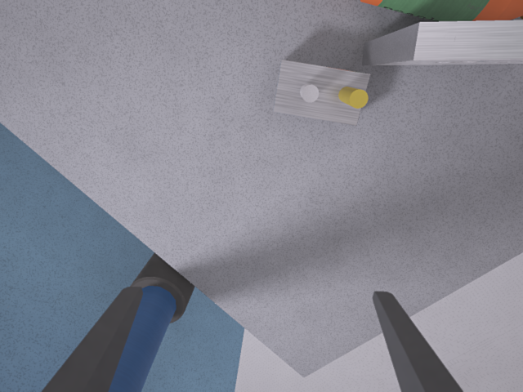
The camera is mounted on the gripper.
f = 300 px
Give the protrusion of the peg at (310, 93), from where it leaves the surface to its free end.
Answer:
roughly 0.03 m
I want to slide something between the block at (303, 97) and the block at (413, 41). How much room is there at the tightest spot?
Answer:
roughly 0.01 m
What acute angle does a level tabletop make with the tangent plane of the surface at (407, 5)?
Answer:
roughly 69°
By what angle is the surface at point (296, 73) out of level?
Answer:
roughly 0°
